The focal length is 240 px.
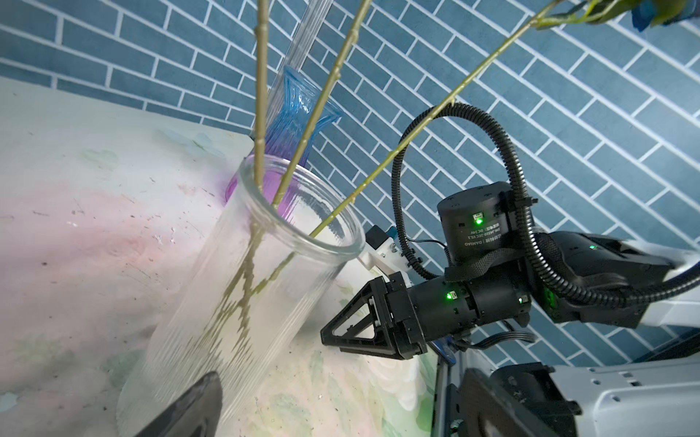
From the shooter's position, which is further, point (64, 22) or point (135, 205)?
point (64, 22)

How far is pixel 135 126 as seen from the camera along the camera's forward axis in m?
0.415

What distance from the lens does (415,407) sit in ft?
1.160

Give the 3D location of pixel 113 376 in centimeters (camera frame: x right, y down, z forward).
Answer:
(-17.6, 10.3, 18.8)

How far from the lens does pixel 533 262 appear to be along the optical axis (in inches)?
7.83

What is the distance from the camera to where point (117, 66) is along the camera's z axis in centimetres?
42.3

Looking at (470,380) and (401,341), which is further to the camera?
(401,341)

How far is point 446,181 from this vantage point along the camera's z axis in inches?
22.71

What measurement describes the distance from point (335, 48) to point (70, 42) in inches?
19.64

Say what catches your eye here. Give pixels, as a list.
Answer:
- clear ribbed glass vase (242,288)

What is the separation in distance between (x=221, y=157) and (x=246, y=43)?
0.266 meters

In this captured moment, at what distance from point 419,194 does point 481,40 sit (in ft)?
1.022

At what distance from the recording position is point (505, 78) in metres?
0.494

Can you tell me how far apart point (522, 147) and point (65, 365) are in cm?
70.8

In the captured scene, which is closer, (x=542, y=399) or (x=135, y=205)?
(x=542, y=399)

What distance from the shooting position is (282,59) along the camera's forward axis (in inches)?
25.92

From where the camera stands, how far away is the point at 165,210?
0.327 metres

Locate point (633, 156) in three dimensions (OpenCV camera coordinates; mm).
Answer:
(525, -132, 441)
